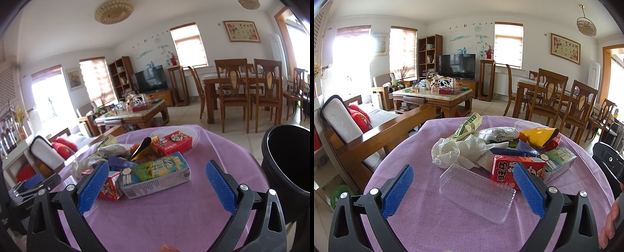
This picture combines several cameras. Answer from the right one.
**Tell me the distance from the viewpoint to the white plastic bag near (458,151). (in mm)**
Approximately 233 mm

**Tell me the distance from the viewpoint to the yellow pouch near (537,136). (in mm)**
Approximately 265 mm

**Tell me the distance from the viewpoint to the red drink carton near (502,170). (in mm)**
Approximately 194 mm

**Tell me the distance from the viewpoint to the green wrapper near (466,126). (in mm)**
Approximately 321 mm

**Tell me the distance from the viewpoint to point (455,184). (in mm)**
Approximately 192 mm

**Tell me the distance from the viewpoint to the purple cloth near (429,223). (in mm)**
Approximately 126 mm

